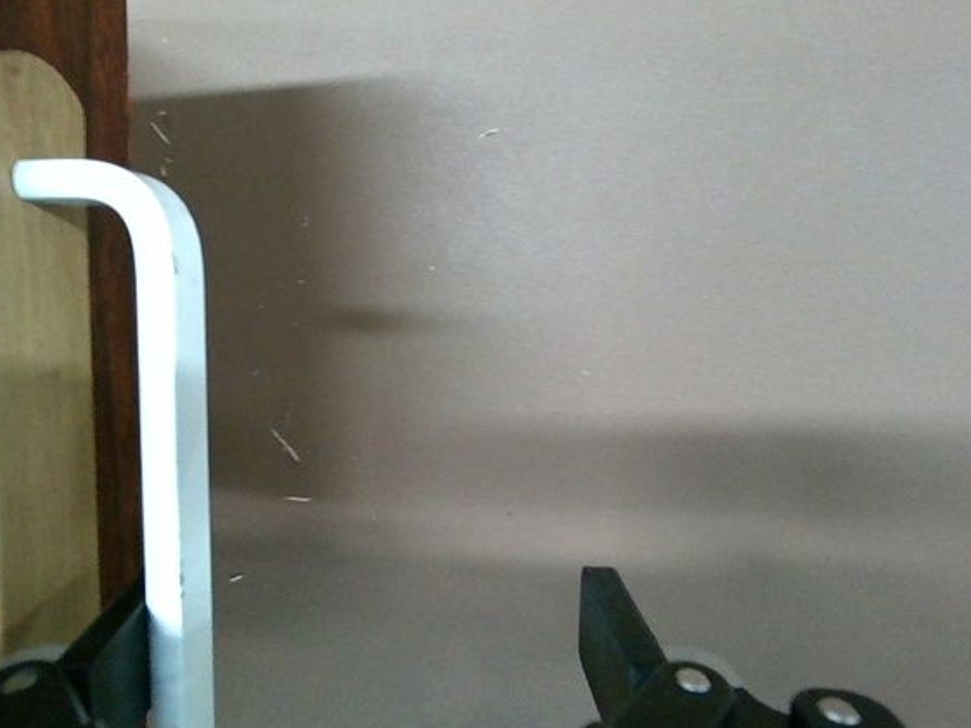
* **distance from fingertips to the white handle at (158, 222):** 4.0 inches.
